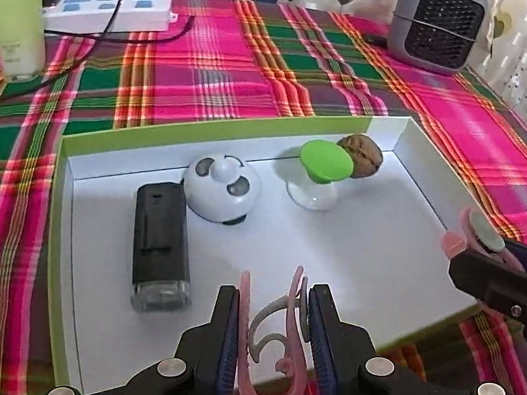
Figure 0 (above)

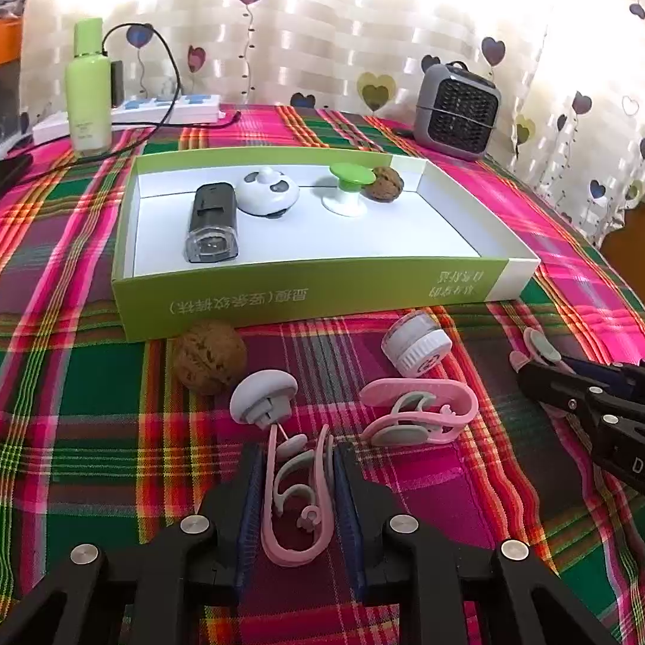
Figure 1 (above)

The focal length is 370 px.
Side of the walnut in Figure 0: right.
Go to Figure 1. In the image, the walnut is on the left.
